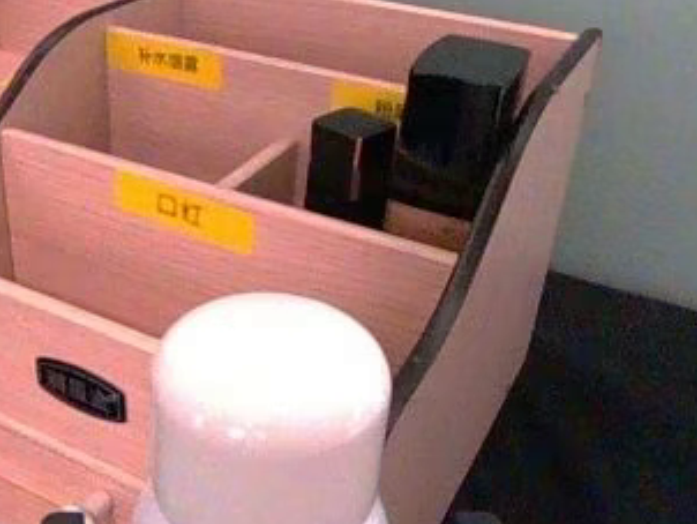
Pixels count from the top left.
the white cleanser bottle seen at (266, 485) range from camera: 0.123 meters
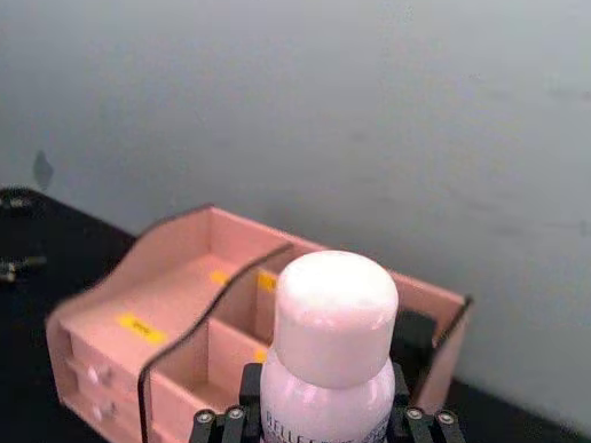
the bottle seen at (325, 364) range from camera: 0.113 meters
